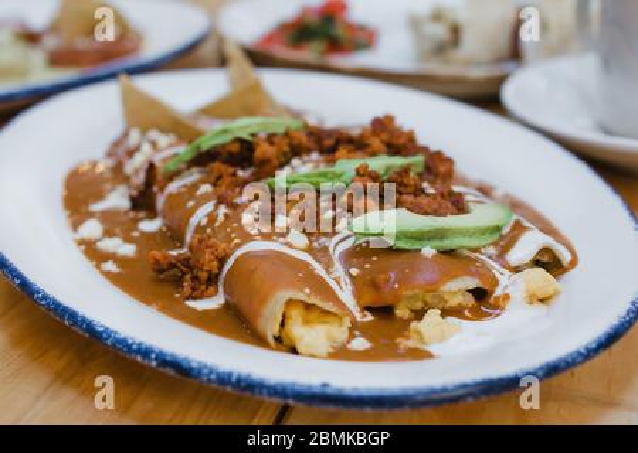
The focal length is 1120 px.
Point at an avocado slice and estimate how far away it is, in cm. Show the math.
Position in the image: (434, 228)
Opposite edges: (350, 230), (511, 220)
Apparent size = sqrt((511 - 350)^2 + (230 - 220)^2) = 161 px
Physical size ≈ 7.1 cm
Distance from the camera = focal length * physical size / apparent size = 1120 * 7.1 / 161 = 49.4 cm
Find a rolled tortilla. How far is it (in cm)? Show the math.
Position in the image: (416, 279)
Opposite edges: (345, 268), (496, 285)
Apparent size = sqrt((496 - 345)^2 + (285 - 268)^2) = 152 px
Physical size ≈ 6.6 cm
Distance from the camera = focal length * physical size / apparent size = 1120 * 6.6 / 152 = 48.6 cm
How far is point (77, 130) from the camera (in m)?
0.665
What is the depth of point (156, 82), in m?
0.733
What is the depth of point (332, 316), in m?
0.467
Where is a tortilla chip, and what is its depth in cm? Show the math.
Position in the image: (243, 91)
Opposite edges: (224, 41), (254, 115)
Apparent size = sqrt((254 - 224)^2 + (115 - 41)^2) = 80 px
Physical size ≈ 4.6 cm
Distance from the camera = focal length * physical size / apparent size = 1120 * 4.6 / 80 = 64.4 cm
